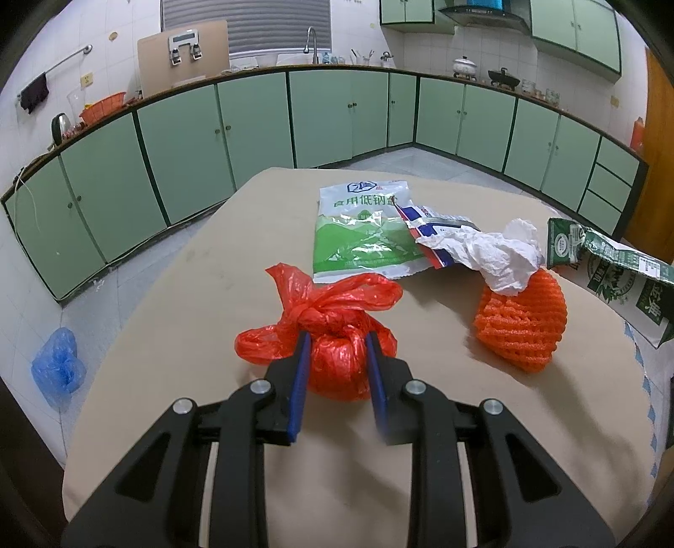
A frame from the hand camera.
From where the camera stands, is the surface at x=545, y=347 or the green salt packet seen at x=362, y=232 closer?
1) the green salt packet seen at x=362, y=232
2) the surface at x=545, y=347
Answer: 2
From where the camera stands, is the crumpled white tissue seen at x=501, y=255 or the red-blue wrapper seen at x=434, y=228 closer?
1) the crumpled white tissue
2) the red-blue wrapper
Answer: 1
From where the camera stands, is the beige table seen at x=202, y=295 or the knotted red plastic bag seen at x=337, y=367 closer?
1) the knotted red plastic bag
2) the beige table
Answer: 1
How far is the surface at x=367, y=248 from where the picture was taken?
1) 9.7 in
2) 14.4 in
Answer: 1
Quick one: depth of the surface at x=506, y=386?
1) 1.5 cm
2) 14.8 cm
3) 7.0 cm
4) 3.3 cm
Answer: 2
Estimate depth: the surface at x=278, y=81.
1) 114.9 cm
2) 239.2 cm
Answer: 1
